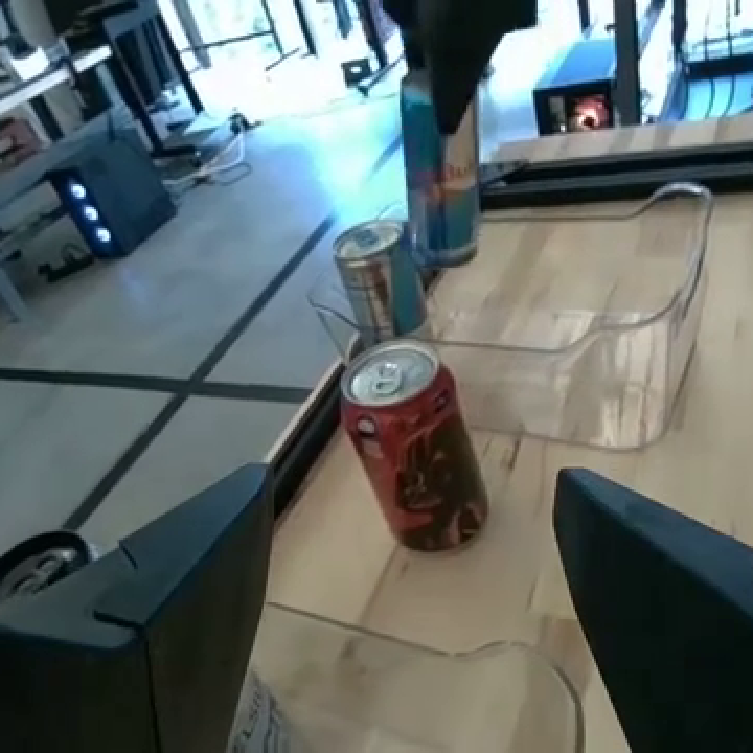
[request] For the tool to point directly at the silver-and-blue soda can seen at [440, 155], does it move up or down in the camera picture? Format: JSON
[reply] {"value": "up"}
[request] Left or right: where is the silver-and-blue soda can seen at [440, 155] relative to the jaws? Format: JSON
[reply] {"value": "right"}
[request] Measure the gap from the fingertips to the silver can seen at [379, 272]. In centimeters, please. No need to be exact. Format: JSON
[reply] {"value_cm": 36}
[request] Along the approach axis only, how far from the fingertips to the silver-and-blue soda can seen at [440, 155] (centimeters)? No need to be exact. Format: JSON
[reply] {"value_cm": 38}
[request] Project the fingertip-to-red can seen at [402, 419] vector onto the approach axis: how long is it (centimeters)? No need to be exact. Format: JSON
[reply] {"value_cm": 23}
